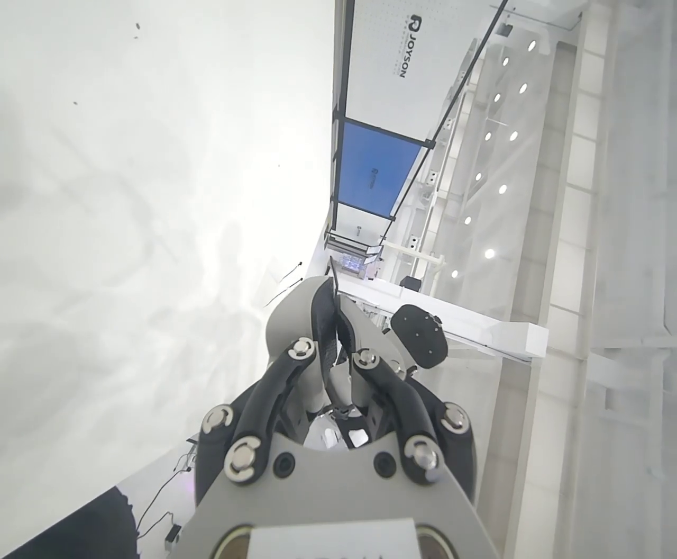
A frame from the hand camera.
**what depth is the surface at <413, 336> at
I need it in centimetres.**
21.4 cm.

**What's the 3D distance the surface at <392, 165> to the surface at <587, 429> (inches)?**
153.2 in.

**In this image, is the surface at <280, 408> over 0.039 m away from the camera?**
Yes.

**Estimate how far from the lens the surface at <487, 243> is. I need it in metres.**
4.474 m.

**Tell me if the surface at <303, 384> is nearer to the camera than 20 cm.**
Yes.

